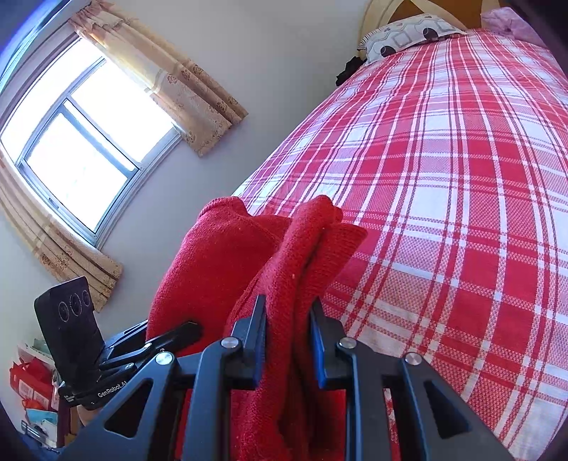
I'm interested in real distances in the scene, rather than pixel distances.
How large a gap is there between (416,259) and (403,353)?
0.084 m

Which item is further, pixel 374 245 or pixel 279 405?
pixel 374 245

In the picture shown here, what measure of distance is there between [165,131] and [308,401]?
1557 millimetres

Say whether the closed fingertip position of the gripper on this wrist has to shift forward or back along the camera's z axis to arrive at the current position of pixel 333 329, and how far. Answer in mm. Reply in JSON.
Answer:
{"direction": "back", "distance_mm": 38}

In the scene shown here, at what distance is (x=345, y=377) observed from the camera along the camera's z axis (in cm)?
6.7

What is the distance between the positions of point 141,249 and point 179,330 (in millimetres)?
1292

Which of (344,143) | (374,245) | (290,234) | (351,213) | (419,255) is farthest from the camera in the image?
(344,143)

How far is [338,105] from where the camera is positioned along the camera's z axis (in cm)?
54.8

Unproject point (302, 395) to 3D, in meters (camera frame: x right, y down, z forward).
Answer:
(0.009, 0.081, 0.096)

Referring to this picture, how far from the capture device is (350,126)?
1.341 feet

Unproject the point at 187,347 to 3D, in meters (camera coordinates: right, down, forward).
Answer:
(-0.084, 0.086, 0.156)

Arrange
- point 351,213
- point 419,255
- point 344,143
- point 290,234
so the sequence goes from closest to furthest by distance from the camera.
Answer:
point 290,234 < point 419,255 < point 351,213 < point 344,143

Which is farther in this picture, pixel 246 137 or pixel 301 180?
pixel 246 137

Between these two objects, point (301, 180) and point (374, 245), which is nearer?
point (374, 245)

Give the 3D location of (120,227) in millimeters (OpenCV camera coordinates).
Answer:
(-1027, -109, 1066)

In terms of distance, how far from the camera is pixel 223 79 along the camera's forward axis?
113.3 centimetres

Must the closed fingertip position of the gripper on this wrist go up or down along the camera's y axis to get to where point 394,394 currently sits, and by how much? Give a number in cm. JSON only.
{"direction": "down", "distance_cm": 2.1}

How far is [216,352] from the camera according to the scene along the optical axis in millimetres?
75

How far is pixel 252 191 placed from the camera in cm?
52.2

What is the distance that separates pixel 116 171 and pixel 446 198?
1.575 meters

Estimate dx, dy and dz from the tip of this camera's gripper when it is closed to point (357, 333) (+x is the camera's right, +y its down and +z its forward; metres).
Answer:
(0.059, 0.039, 0.038)

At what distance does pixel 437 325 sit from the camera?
0.127 metres

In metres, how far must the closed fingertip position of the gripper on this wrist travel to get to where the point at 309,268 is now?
0.029

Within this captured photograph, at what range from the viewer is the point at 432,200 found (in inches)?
7.44

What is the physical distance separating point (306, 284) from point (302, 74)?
195.6 cm

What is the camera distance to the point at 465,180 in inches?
6.63

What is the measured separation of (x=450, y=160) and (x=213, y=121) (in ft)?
4.091
